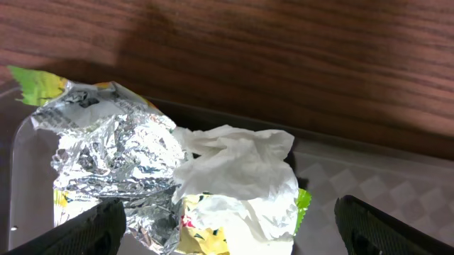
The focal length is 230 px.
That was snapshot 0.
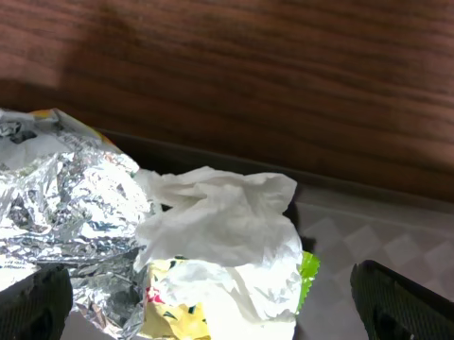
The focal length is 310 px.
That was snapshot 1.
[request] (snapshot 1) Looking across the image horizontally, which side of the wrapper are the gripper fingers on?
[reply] right
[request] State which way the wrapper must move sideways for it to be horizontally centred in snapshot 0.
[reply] right
